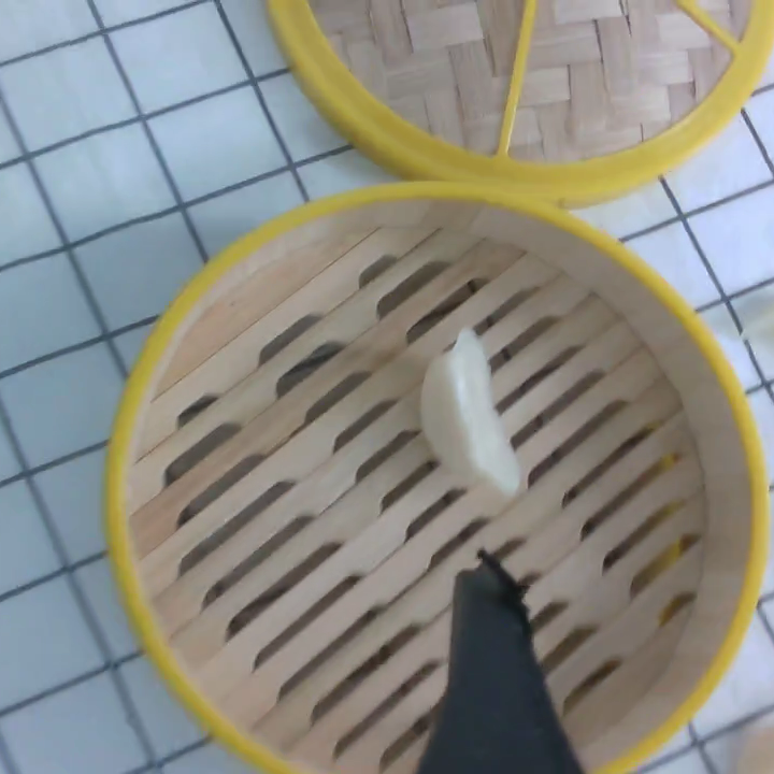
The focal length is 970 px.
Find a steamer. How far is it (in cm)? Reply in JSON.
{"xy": [119, 485], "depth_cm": 30.6}
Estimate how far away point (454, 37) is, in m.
0.390
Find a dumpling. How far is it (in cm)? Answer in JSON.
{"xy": [467, 429], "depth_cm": 32.9}
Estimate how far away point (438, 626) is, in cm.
34.2
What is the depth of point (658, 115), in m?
0.391
